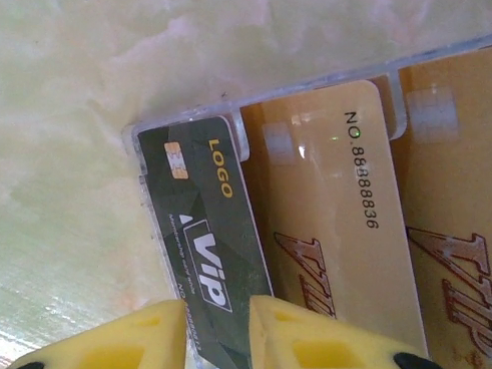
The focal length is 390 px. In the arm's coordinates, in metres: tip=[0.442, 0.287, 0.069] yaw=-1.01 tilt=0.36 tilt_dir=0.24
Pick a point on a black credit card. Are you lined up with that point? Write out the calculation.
Black credit card: pixel (192, 178)
Spot straight below the gripper: (207, 278)
Error right in the image ≈ -0.003 m
Error up in the image ≈ 0.030 m
Image right, in the arm's axes = (cos(yaw), sin(yaw)) = (cos(-1.01), sin(-1.01)) = (0.532, -0.847)
Image up, in the arm's axes = (-sin(yaw), cos(yaw)) = (0.847, 0.532)
Move = error right · image right + error up · image up = -0.003 · (0.532, -0.847) + 0.030 · (0.847, 0.532) = (0.024, 0.019) m
Target = tip + move = (0.442, 0.287) + (0.024, 0.019) = (0.466, 0.306) m
Length of the move = √(0.024² + 0.019²) = 0.031 m
Lined up (within 0.02 m)? 0.031 ≥ 0.02, so no
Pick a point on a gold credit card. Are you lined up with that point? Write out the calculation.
Gold credit card: pixel (320, 171)
Spot straight below the gripper: (207, 278)
Error right in the image ≈ 0.023 m
Error up in the image ≈ 0.034 m
Image right, in the arm's axes = (cos(yaw), sin(yaw)) = (cos(-1.01), sin(-1.01)) = (0.532, -0.847)
Image up, in the arm's axes = (-sin(yaw), cos(yaw)) = (0.847, 0.532)
Move = error right · image right + error up · image up = 0.023 · (0.532, -0.847) + 0.034 · (0.847, 0.532) = (0.041, -0.001) m
Target = tip + move = (0.442, 0.287) + (0.041, -0.001) = (0.483, 0.286) m
Length of the move = √(0.041² + (-0.001)²) = 0.041 m
Lined up (within 0.02 m)? 0.041 ≥ 0.02, so no
